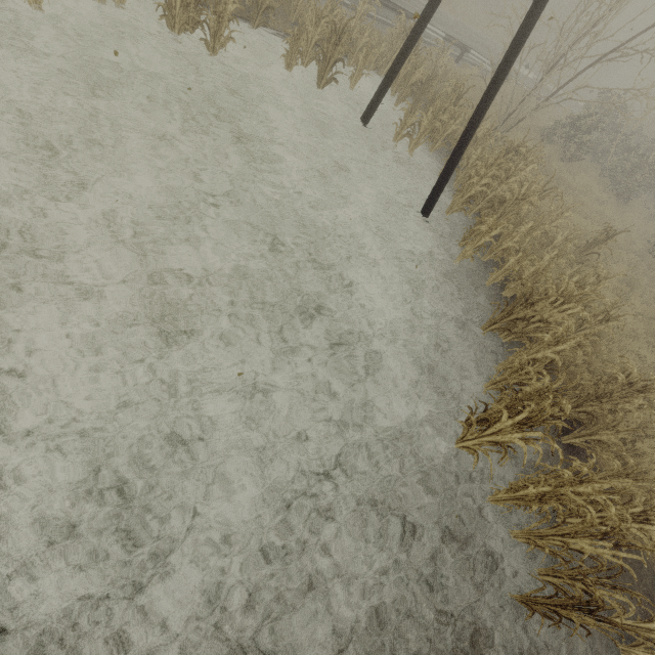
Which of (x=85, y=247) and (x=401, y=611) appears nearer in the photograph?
(x=401, y=611)

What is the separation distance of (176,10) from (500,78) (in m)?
7.40

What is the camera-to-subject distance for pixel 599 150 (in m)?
19.5

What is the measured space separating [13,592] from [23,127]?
637 centimetres

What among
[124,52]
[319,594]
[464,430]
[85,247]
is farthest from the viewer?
[124,52]

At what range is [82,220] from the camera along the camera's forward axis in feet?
16.1

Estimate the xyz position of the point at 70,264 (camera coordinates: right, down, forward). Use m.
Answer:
(-3.55, -0.87, 4.52)

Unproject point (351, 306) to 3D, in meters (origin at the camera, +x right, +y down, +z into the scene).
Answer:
(0.46, -0.40, 6.30)

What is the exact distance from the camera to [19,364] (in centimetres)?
374

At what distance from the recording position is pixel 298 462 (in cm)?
447

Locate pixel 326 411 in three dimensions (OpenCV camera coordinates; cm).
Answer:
(-1, 129, 501)

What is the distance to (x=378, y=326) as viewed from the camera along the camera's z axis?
632 centimetres

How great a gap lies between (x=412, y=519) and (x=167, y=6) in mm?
11525

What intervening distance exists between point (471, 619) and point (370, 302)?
5.05 m

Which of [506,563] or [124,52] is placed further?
[124,52]

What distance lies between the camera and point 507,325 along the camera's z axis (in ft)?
23.3

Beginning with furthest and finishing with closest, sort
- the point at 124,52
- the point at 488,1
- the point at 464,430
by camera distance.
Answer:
the point at 488,1, the point at 124,52, the point at 464,430

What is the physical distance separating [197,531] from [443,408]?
4349 mm

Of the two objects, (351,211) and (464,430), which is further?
(351,211)

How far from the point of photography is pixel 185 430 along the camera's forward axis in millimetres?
4102

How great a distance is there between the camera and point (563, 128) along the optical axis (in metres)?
17.1

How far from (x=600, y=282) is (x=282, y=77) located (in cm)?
1022

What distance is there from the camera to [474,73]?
17.7 m
